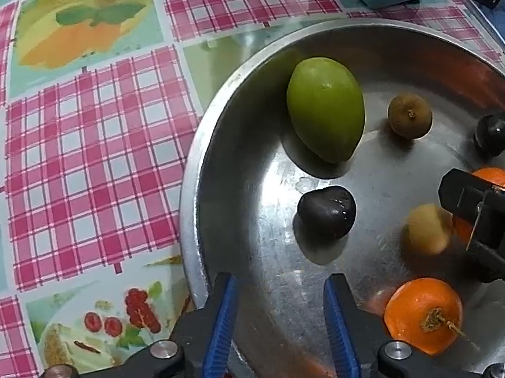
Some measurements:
> How wide should I open the fingers to get around the small green fruit at (323, 93)? (Unit: cm)
3.7 cm.
> Need depth of the small tan round fruit at (410, 117) from the camera. (Unit: cm)
18.1 cm.
> Can u tell how long the small green fruit at (323, 93) is
(Unit: cm)
5.3 cm.
